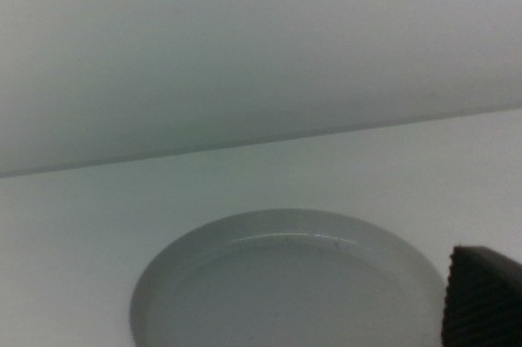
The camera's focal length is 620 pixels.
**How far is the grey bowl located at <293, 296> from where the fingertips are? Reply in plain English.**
Straight-line range from the fingertips to the grey bowl located at <293, 296>: 30.3 centimeters.

